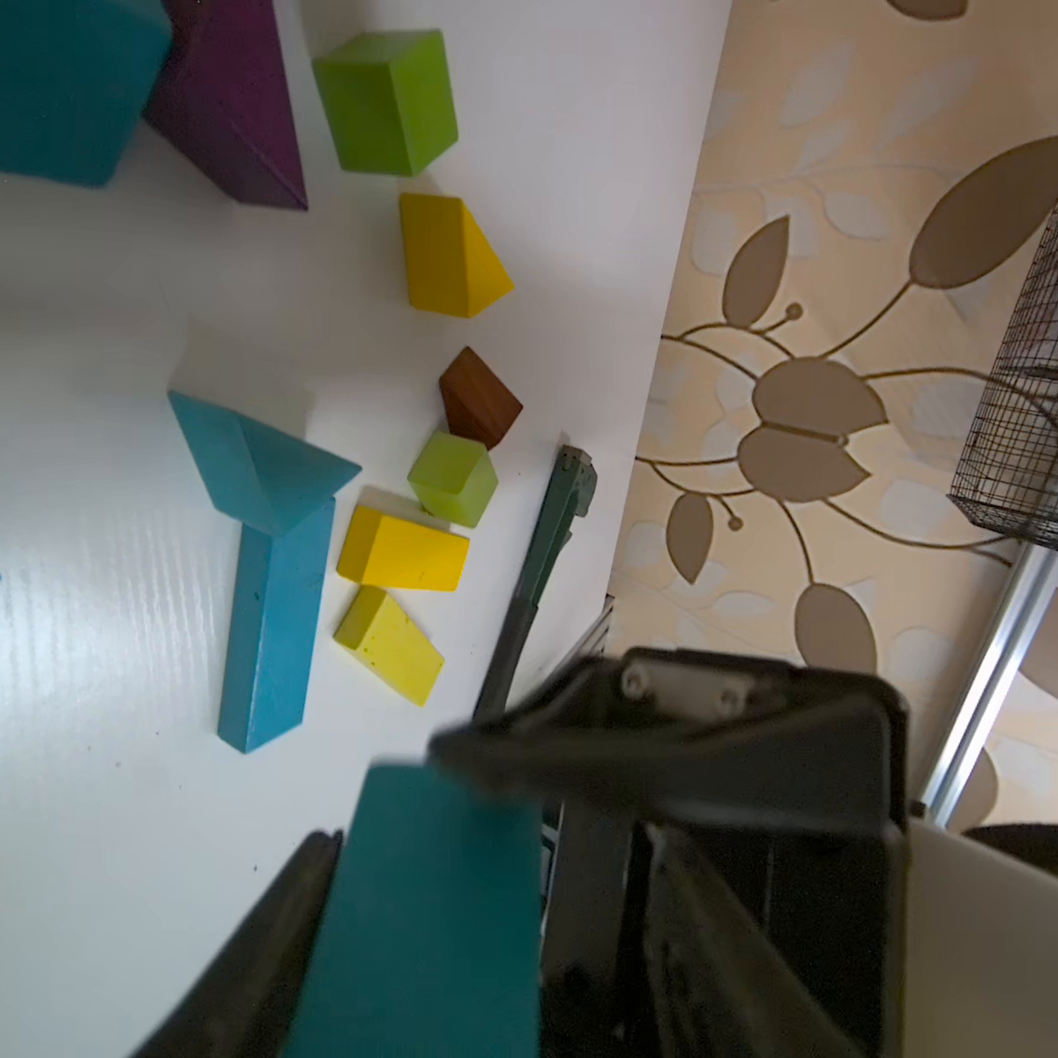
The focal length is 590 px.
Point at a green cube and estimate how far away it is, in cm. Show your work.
Pixel: (384, 82)
Opposite edges: (326, 114), (451, 94)
Size in pixels = √((451 - 326)² + (114 - 94)²) = 127 px
Physical size ≈ 4.0 cm
Distance from the camera = focal length · physical size / size in pixels = 590 · 4.0 / 127 = 18.6 cm
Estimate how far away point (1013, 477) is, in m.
0.558
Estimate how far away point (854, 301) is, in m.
0.615
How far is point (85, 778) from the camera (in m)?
0.176
